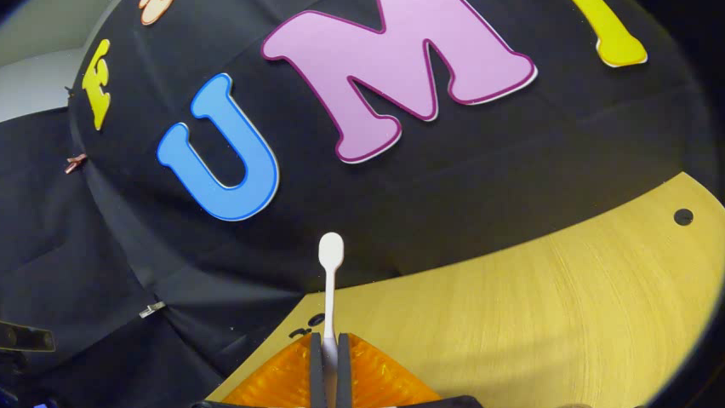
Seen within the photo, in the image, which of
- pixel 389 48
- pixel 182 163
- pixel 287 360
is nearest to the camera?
pixel 287 360

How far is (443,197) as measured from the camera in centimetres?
49.5

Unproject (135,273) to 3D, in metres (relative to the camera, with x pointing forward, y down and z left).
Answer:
(0.698, 0.283, 0.805)

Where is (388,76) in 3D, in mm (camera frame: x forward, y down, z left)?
(390, -229, -48)

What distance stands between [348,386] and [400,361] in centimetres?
37.3

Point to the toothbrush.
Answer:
(330, 277)

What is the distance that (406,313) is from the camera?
500mm

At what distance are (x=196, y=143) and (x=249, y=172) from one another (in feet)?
0.519

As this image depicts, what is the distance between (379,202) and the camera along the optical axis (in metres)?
0.530

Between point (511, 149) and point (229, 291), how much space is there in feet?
2.721

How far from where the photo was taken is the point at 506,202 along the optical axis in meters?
0.469

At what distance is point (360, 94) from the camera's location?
0.417 m

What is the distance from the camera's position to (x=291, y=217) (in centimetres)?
58.6

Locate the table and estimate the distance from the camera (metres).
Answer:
(539, 302), 0.339 metres

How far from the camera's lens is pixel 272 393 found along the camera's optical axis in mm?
74

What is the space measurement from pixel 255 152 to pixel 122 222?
0.647 meters

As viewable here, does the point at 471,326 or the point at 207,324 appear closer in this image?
the point at 471,326

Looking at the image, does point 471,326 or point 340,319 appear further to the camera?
point 340,319

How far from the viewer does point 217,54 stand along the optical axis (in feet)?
1.364
